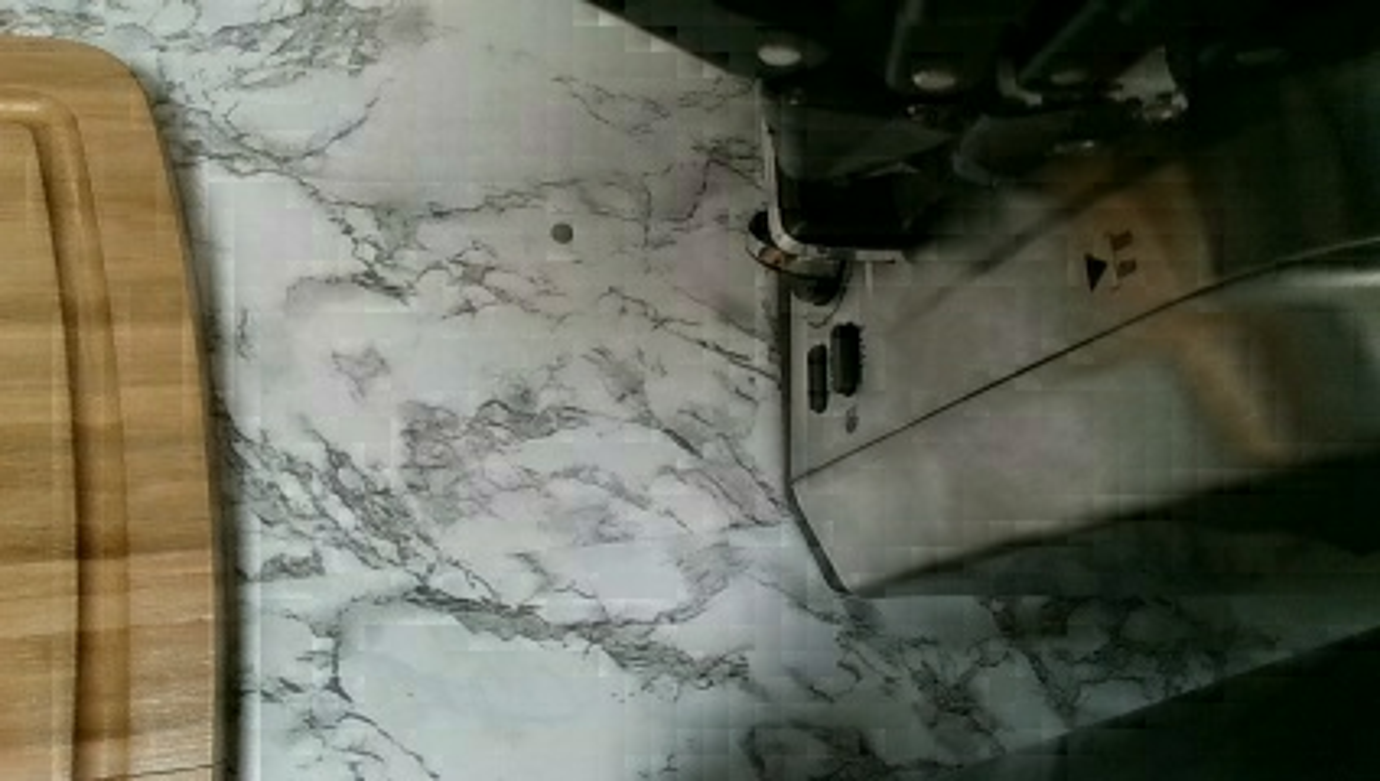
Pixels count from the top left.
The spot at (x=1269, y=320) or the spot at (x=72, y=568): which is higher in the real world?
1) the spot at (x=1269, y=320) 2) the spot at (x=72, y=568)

1

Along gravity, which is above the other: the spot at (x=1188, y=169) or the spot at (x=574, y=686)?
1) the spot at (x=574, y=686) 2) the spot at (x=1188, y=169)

2

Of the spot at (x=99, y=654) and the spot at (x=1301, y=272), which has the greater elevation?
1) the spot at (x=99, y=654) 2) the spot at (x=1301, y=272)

2

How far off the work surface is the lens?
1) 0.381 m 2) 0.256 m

2

